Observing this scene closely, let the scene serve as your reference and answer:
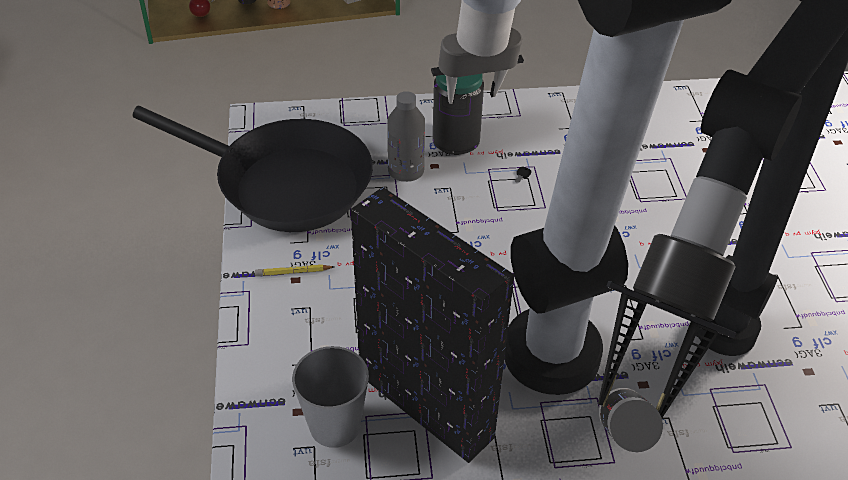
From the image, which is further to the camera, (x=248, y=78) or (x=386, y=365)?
(x=248, y=78)

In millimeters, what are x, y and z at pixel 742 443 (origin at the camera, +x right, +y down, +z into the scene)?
(402, 257, 1242)

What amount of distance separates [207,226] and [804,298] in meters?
1.673

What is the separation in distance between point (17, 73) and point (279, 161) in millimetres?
1875

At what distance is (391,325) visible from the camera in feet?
3.817

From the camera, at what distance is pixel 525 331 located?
1.318m

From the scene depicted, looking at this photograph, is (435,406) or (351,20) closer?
(435,406)

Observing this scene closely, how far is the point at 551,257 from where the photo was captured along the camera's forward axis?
1.141m

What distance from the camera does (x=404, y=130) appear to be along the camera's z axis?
1.497 m

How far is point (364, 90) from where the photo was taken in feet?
10.051

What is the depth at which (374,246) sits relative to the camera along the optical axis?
1.090 meters

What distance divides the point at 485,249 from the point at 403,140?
211 mm

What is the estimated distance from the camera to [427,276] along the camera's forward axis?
3.426 ft

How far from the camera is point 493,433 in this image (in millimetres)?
1229

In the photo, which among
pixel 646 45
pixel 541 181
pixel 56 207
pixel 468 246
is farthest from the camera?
pixel 56 207

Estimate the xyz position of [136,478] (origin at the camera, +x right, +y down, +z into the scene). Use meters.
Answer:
(-0.618, 0.512, 2.113)

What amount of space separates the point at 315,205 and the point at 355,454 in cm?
44.8
